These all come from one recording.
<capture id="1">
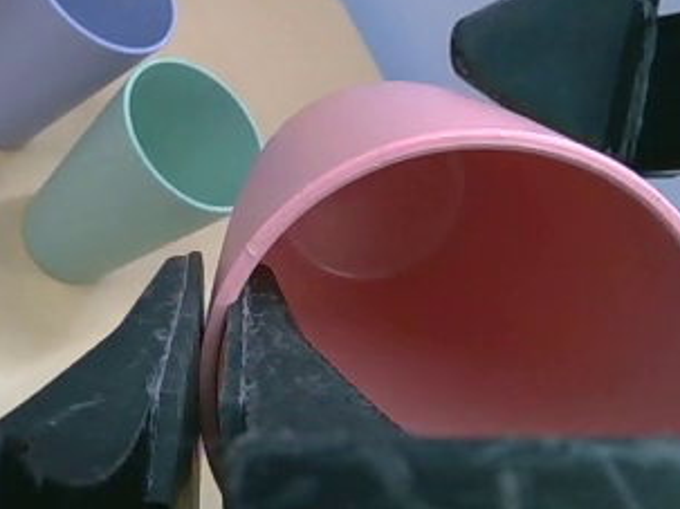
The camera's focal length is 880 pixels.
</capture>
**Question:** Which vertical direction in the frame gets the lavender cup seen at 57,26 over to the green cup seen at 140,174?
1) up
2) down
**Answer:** 2

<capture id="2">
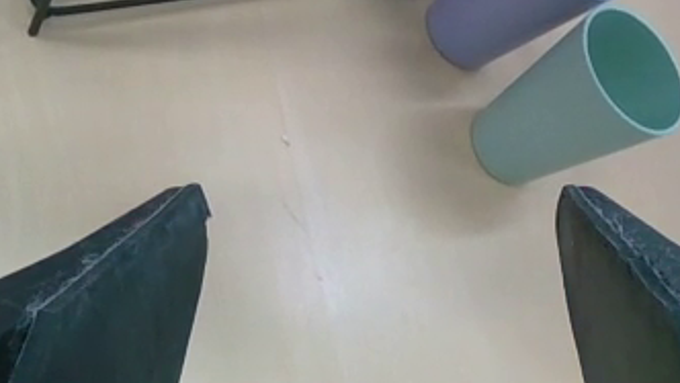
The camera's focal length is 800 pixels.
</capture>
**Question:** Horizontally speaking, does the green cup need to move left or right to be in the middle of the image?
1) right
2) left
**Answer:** 2

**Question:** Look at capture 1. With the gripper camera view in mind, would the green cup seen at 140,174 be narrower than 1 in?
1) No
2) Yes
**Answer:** 1

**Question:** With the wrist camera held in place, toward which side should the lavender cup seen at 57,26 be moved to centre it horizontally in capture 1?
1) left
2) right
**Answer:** 2

